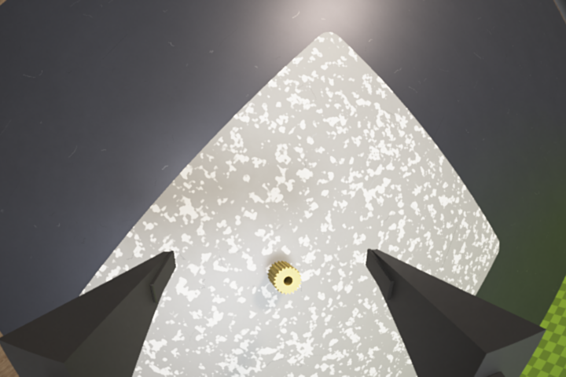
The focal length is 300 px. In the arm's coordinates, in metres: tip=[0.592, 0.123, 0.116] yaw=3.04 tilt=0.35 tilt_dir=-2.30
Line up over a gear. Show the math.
Gear: at (280, 273)
Spot straight below the gripper: (247, 238)
Error right in the image: about 0.018 m
Error up in the image: about -0.022 m
Image right, in the arm's axes = (cos(yaw), sin(yaw)) = (cos(3.04), sin(3.04)) = (-0.995, 0.101)
Image up, in the arm's axes = (-sin(yaw), cos(yaw)) = (-0.101, -0.995)
Move = error right * image right + error up * image up = 0.018 * (-0.995, 0.101) + (-0.022) * (-0.101, -0.995) = (-0.016, 0.024) m
New position = tip + move = (0.592, 0.123) + (-0.016, 0.024) = (0.576, 0.147) m
Length of the move = sqrt((-0.016)^2 + 0.024^2) = 0.029 m
Lined up before the move (within 0.02 m)? 0.029 >= 0.02, so no
